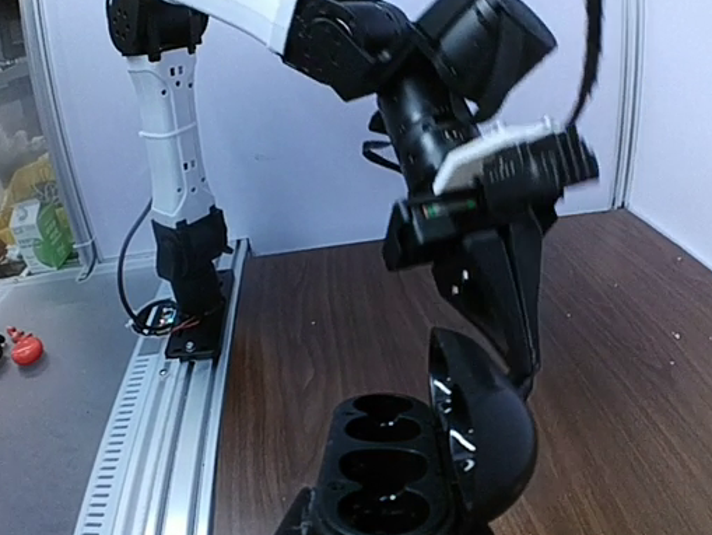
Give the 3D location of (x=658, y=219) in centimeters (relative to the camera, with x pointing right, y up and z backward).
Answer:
(55.0, 8.6, -74.1)

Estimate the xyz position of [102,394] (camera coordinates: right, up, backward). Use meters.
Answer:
(-0.292, -0.146, -0.481)

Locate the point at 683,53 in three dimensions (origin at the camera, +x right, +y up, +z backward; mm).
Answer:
(534, 348, -591)

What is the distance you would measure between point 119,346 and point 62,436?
0.519 feet

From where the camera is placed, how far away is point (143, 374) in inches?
20.02

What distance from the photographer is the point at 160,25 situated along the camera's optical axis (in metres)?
0.388

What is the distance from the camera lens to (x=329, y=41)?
0.277 metres

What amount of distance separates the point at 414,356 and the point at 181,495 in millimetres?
281

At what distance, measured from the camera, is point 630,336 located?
0.491m

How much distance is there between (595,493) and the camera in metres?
0.327

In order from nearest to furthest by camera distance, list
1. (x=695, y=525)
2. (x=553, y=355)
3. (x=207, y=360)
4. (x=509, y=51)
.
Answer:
(x=509, y=51)
(x=695, y=525)
(x=553, y=355)
(x=207, y=360)

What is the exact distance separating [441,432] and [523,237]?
0.175 meters

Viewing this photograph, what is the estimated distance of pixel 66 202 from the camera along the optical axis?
0.703 m

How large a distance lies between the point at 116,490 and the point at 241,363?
0.205 meters

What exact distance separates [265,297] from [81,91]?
44.8cm

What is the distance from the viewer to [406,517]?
0.074 metres

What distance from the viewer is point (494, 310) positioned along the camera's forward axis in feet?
0.778

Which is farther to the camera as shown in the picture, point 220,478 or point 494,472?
point 220,478

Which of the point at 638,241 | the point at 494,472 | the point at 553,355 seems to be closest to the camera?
the point at 494,472

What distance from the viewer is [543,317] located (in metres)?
0.547

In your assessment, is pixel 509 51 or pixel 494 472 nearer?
pixel 494 472

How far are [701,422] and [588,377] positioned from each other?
0.133m

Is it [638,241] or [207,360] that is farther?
[638,241]
